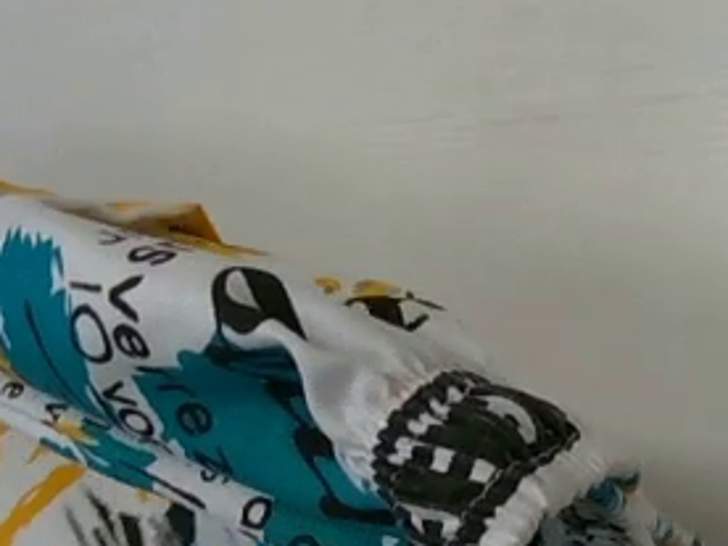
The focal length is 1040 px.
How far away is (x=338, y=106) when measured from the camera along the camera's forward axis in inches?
20.64

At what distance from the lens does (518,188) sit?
0.449 m

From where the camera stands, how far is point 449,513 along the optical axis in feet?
0.401

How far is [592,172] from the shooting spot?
425 mm

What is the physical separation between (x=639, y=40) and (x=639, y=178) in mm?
55

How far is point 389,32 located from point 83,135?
0.781 feet

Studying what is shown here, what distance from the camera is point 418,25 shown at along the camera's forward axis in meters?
0.495

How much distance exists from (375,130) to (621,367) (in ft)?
0.571

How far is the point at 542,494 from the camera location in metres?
0.122

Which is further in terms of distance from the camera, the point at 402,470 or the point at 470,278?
the point at 470,278

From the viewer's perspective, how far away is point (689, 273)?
390 mm

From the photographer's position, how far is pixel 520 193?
448 mm

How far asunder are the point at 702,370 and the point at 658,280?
4.1 cm

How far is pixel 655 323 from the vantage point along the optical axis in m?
0.398

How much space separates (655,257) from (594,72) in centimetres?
8.2

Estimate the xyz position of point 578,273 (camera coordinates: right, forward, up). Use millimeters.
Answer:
(89, 424, 0)

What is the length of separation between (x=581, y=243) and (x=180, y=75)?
0.278 m

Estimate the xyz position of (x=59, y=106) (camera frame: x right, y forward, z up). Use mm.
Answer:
(-182, 680, 98)

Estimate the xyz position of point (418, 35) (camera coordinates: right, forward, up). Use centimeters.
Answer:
(2.7, 49.5, 10.8)
